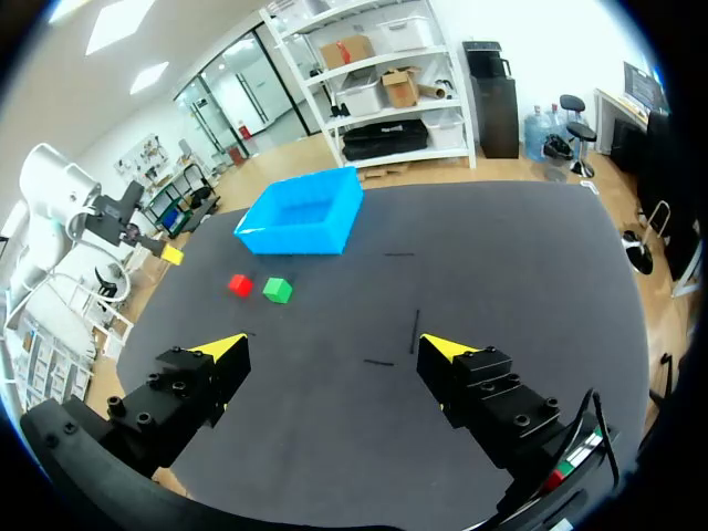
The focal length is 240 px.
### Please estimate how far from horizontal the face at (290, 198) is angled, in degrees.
About 83°

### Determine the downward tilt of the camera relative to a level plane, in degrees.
About 47°

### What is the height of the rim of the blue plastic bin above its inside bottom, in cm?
About 7.0 cm

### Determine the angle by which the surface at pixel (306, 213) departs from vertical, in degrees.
About 88°

